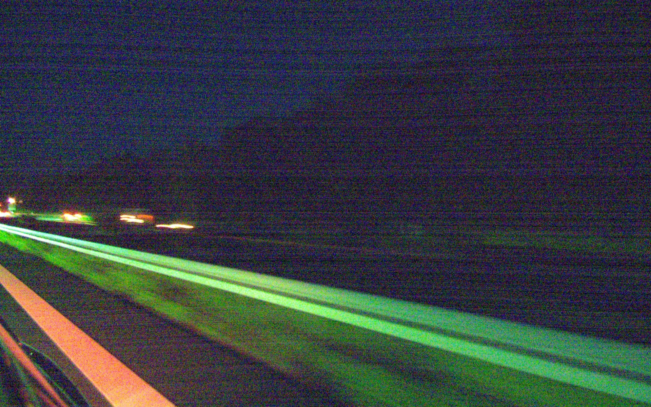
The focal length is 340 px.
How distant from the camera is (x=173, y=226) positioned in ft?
84.7

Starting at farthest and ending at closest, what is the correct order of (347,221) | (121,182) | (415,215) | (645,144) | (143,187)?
(121,182), (143,187), (347,221), (415,215), (645,144)

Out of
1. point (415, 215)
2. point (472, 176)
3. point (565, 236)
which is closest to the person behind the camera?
point (565, 236)

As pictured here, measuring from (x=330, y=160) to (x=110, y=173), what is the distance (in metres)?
61.4

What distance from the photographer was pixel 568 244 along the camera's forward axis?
17525 millimetres

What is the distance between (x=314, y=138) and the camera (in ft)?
116

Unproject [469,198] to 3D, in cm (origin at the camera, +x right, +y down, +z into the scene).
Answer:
(1113, -25, 2533)

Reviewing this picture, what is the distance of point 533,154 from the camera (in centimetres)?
2227

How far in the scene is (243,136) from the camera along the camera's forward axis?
145 feet

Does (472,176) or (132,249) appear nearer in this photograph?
(132,249)

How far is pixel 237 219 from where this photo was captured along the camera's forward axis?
4172 centimetres

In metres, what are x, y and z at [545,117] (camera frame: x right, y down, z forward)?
(13.99, -5.10, 21.03)

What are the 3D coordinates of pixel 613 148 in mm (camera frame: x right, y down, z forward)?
(18077, -3263, 20900)

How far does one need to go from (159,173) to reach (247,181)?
2736cm

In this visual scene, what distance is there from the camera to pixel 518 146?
2280 cm

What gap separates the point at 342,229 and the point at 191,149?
3667 centimetres

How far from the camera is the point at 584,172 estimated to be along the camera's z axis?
20683mm

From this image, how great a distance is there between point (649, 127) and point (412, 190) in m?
14.4

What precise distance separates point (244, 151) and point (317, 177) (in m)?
13.8

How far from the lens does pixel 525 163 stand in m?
22.7

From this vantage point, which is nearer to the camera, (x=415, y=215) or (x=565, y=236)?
(x=565, y=236)

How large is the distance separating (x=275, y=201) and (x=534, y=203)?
2548 centimetres

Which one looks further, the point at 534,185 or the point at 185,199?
the point at 185,199
